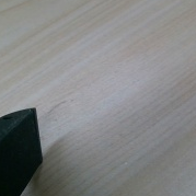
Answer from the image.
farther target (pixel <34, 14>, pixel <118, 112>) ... pixel <34, 14>
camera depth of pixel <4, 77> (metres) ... 0.12
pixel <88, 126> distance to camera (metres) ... 0.11
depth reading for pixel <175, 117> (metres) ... 0.10
